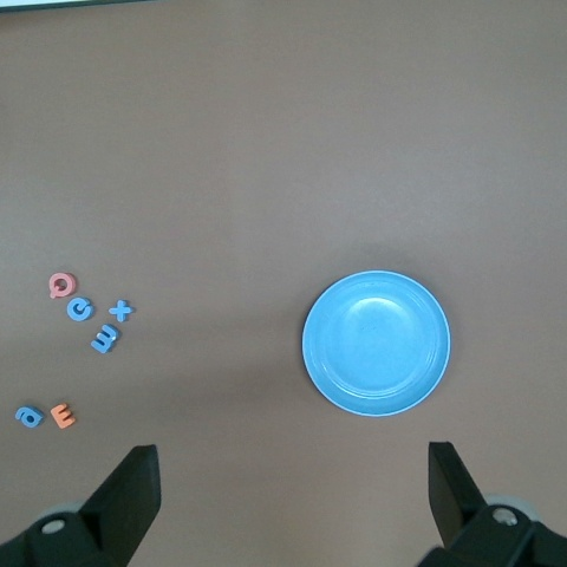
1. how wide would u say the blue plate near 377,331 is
My estimate is 0.197 meters.
